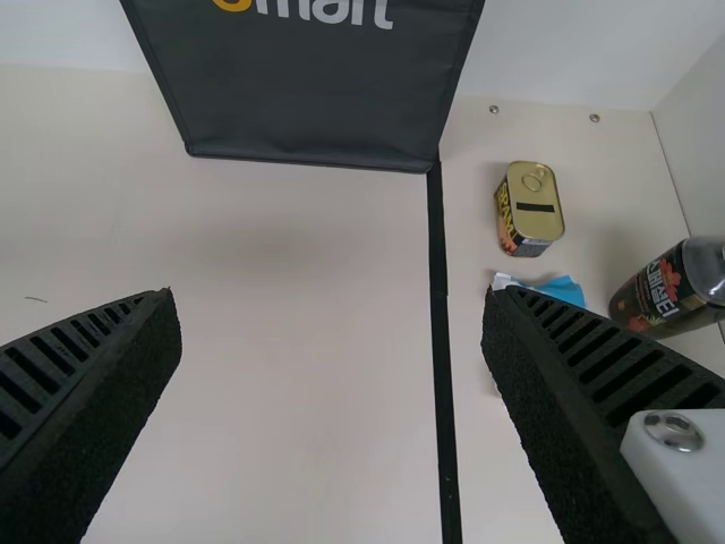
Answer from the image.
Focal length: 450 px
Query: If image x increased to the left instead, would the x of the bottle at pixel (673, 297) minus the x of the black strip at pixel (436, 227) be negative or positive?
a) positive
b) negative
Result: b) negative
Query: From the camera's view, which of the two is not the rightmost: the black strip or the bottle at pixel (673, 297)?
a) the black strip
b) the bottle
Result: a) the black strip
